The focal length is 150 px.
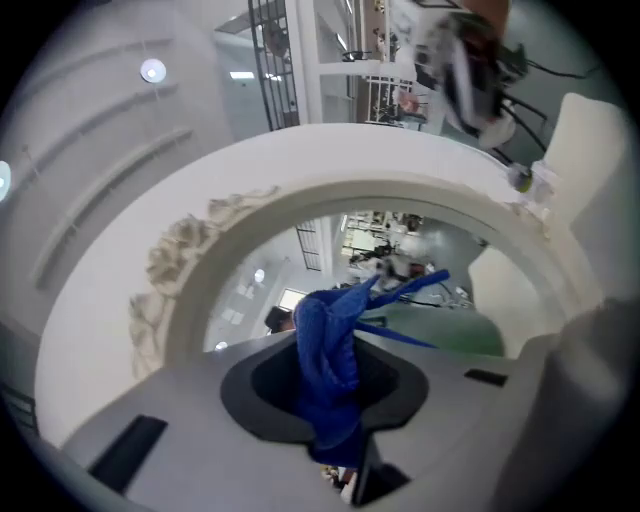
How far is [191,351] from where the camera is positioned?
4.35 inches

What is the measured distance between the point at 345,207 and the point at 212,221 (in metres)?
0.199

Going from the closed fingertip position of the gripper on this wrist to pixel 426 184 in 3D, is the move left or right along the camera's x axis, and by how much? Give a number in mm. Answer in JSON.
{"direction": "right", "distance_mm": 170}

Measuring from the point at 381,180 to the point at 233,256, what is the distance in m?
0.248

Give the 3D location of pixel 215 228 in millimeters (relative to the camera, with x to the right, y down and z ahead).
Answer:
(-127, -32, 162)

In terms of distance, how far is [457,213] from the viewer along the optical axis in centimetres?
21.3

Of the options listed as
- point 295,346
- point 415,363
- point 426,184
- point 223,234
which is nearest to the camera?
point 415,363

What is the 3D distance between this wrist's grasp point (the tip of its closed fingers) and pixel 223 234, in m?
0.158

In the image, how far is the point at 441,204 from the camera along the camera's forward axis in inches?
8.60

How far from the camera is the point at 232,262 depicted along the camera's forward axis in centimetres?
18.7

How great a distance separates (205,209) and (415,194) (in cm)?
32.3

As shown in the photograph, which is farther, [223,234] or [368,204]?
[368,204]

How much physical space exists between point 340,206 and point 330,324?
0.666ft

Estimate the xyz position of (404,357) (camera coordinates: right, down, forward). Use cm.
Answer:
(4.2, 5.1, 6.1)

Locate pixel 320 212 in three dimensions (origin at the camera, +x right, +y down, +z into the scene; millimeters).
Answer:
(1, -70, 244)

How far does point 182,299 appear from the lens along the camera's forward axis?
0.391 feet

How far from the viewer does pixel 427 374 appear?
4.5 centimetres

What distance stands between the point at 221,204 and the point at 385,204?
0.842 ft

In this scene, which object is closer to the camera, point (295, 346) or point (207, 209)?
point (295, 346)

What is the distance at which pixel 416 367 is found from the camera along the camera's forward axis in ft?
0.169

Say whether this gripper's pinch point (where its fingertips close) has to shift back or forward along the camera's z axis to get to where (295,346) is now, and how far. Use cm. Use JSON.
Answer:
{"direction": "back", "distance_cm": 2.7}

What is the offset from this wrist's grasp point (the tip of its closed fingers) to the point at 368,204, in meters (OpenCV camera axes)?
(0.076, -0.140, 0.137)

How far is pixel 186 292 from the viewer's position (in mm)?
125

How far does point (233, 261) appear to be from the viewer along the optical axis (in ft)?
0.616

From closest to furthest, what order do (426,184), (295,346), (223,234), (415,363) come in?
(415,363) → (295,346) → (223,234) → (426,184)

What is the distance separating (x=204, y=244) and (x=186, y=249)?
0.022 m
